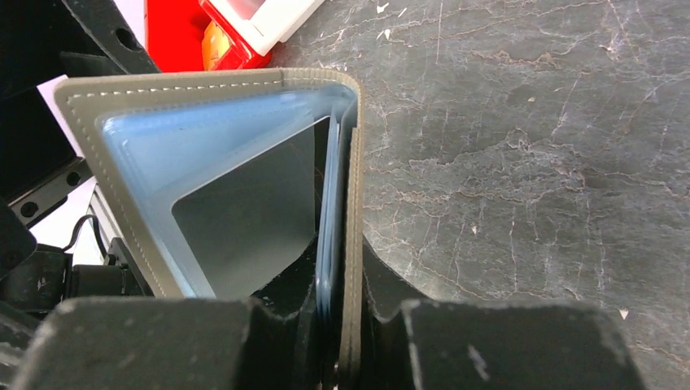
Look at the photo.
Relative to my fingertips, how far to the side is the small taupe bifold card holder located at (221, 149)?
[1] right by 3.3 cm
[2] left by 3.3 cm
[2] left by 3.3 cm
